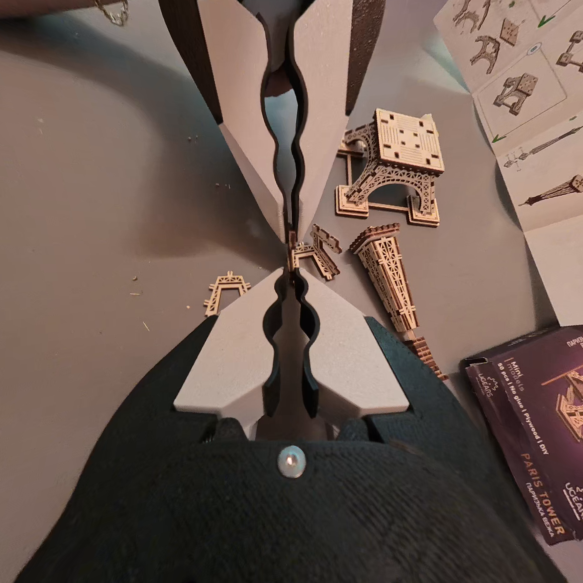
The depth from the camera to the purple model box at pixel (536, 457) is 5.2 inches.
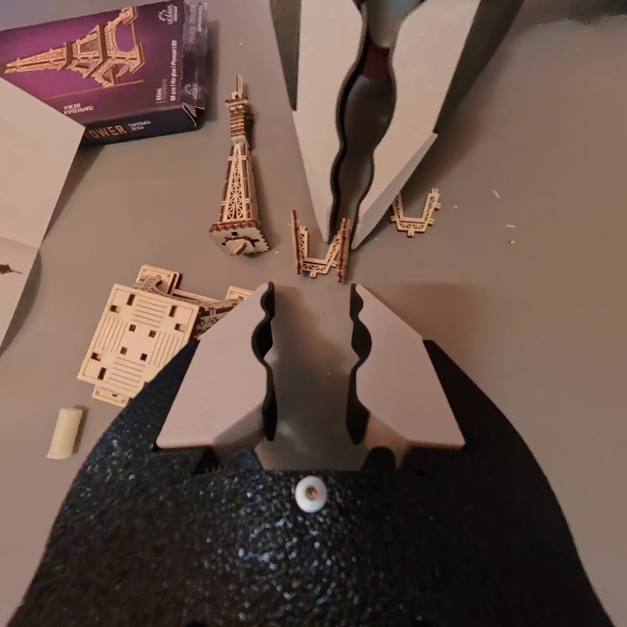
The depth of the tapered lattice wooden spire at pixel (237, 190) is 5.9 inches.
